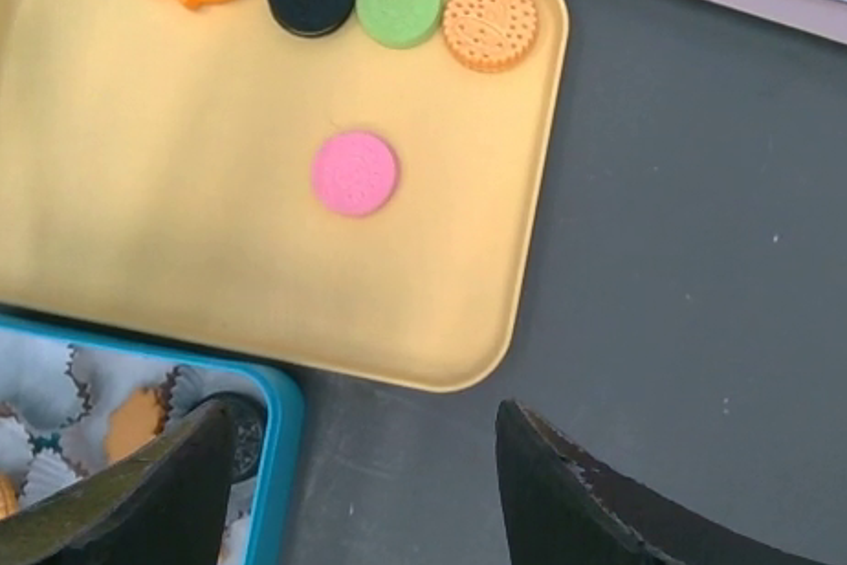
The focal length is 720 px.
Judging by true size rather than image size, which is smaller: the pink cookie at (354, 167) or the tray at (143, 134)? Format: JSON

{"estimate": "pink cookie"}

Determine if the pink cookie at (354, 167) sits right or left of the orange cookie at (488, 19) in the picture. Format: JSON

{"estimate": "left"}

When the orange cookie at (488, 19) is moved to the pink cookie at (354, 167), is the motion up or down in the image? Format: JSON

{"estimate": "down"}

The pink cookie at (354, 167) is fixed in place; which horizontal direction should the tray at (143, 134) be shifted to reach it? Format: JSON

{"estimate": "right"}

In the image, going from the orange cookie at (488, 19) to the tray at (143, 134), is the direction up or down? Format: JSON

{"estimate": "down"}

